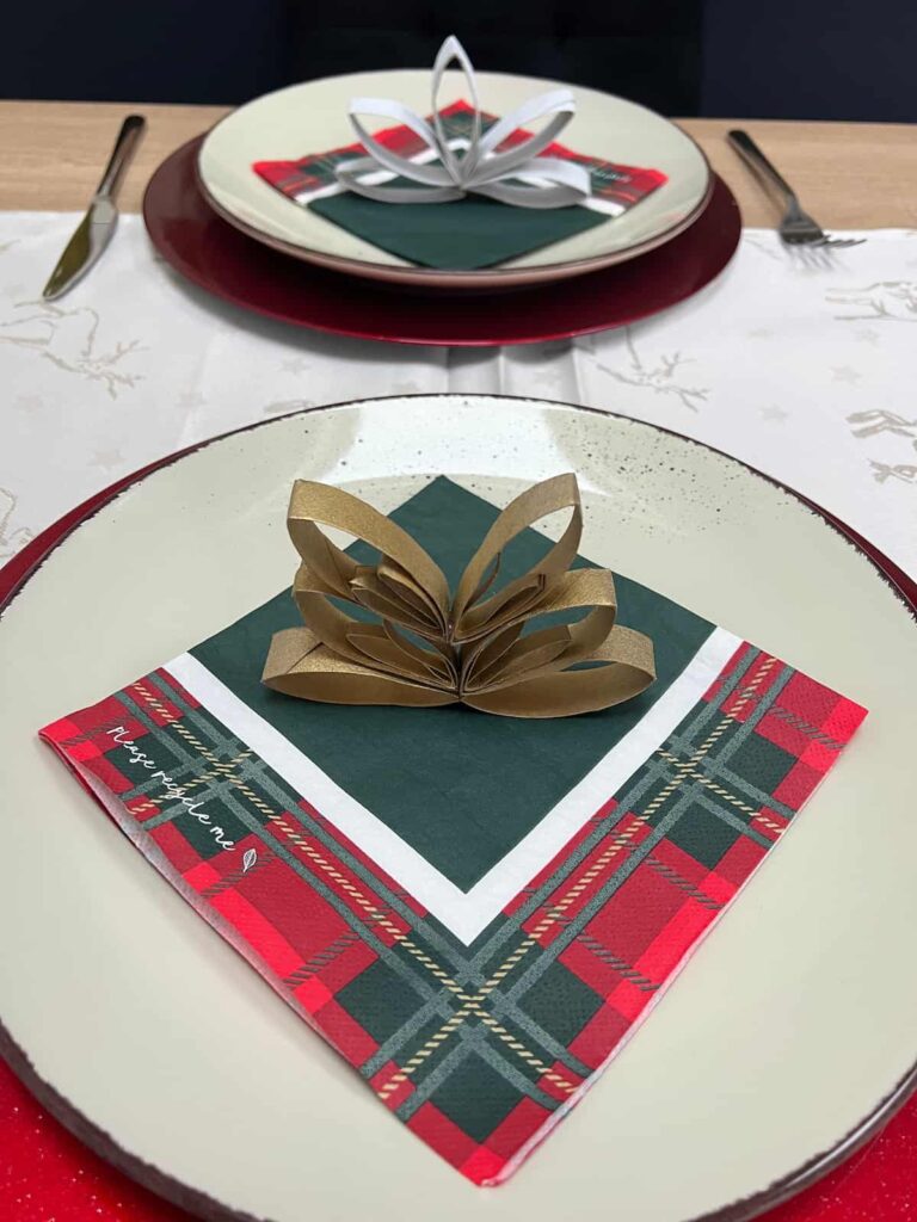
Query: Compute the real length of the white paper loop at x=475, y=161. Measure in cm.
Result: 12.3
Query: The white paper loop at x=475, y=161 — depth, in cm?
Result: 84.7
Query: Find the depth of the silver knife. Measure in cm.
Result: 85.1
